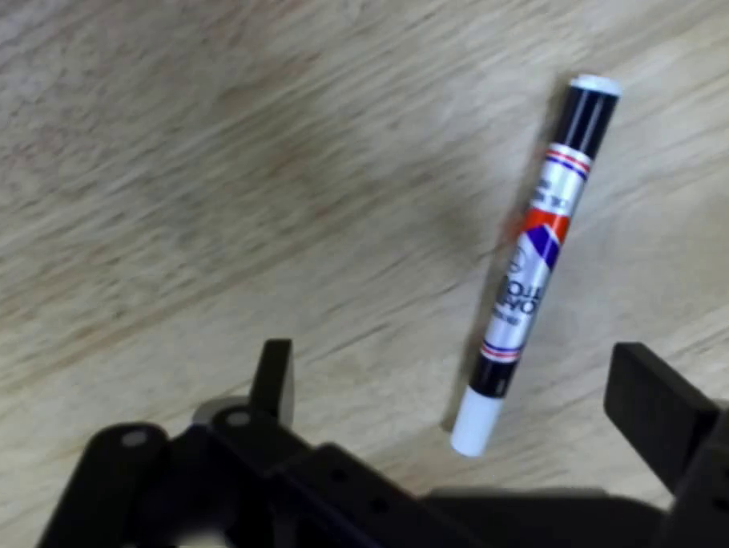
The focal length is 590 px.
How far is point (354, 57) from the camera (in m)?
0.190
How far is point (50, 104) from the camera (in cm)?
19.2
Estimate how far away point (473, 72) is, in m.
0.194
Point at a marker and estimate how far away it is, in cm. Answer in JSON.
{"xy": [533, 248], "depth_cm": 20.7}
